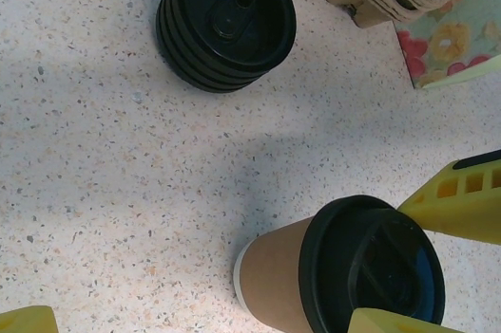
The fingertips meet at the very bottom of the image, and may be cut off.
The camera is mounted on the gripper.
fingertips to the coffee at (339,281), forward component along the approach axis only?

approximately 0.067 m

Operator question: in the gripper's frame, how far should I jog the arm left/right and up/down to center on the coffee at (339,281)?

0.064 m to the right, then 0.043 m down

